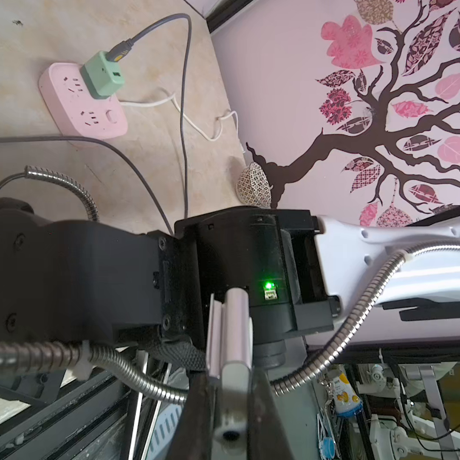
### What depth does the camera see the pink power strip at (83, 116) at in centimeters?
The camera is 36.3 cm from the pink power strip at (83, 116).

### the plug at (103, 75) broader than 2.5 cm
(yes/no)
Yes.

